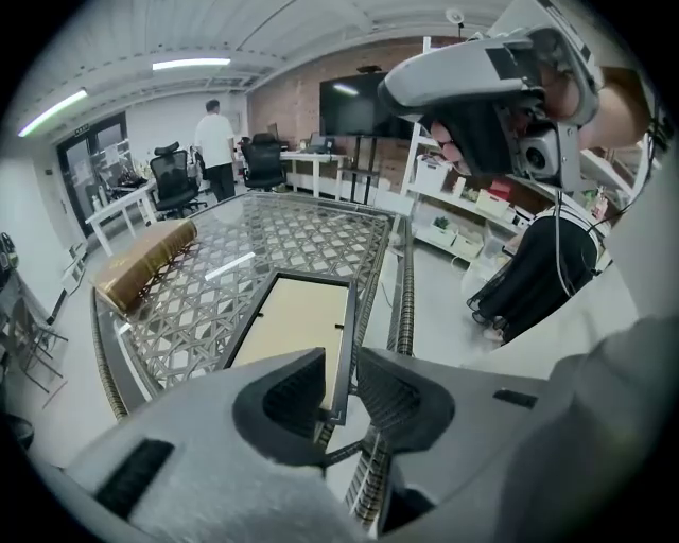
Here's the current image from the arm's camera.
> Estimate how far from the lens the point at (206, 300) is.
18.3 centimeters
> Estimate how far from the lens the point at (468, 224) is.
150.1 centimeters
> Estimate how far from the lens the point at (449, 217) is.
161.0 centimeters
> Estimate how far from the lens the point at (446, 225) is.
137.8 centimeters
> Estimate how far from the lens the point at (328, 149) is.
208.1 centimeters
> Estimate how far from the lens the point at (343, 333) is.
15.4 centimeters
